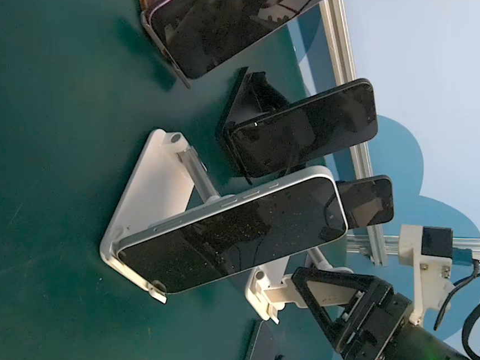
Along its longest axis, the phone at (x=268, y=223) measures 0.144 m.
